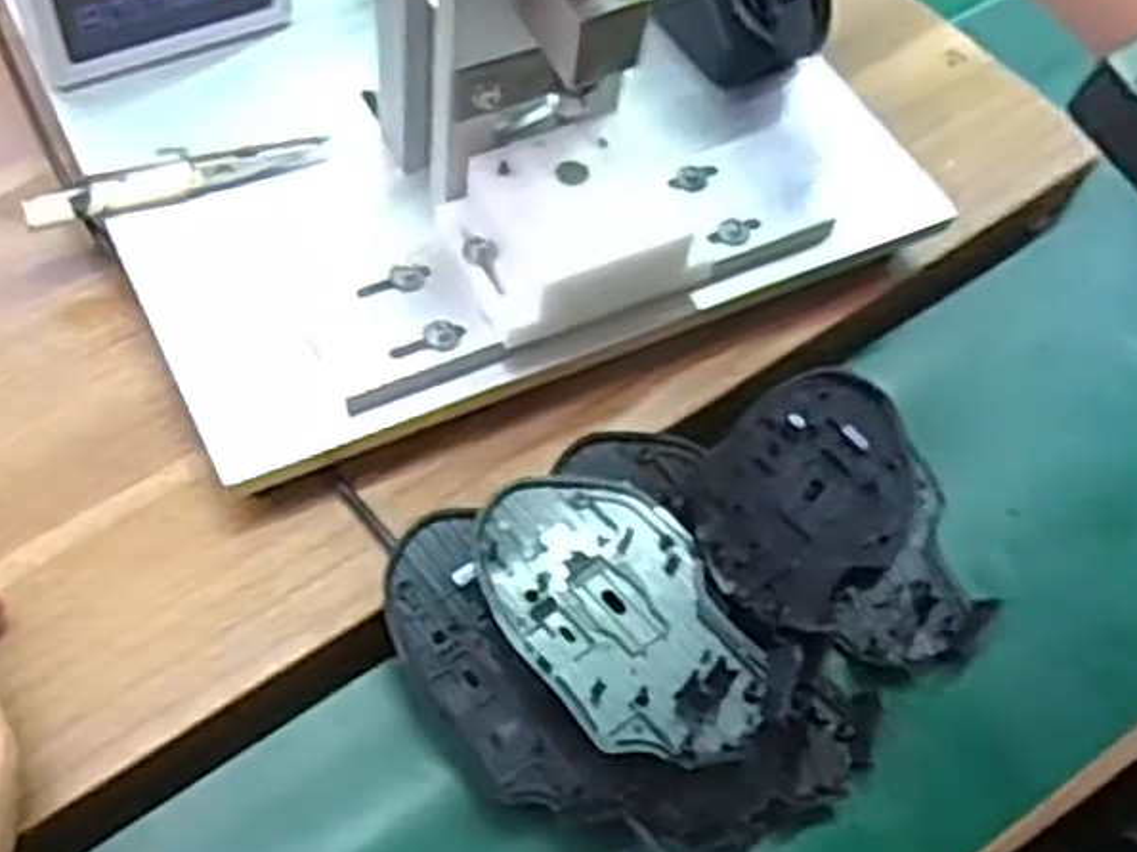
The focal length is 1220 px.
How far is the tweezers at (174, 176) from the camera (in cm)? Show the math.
Edge pixels: (25, 223), (327, 137)
Actual span across the view ≈ 12.2 cm
Span in the image = √((327 − 25)² + (223 − 137)²) = 314 px
Depth = focal length × actual span / span in the image = 1220 × 12.2 / 314 = 47.4 cm
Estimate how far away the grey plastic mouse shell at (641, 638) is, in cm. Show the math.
Edge pixels: (529, 480), (711, 763)
Actual span across the view ≈ 11.3 cm
Span in the image = √((711 − 529)² + (763 − 480)²) = 336 px
Depth = focal length × actual span / span in the image = 1220 × 11.3 / 336 = 41.0 cm
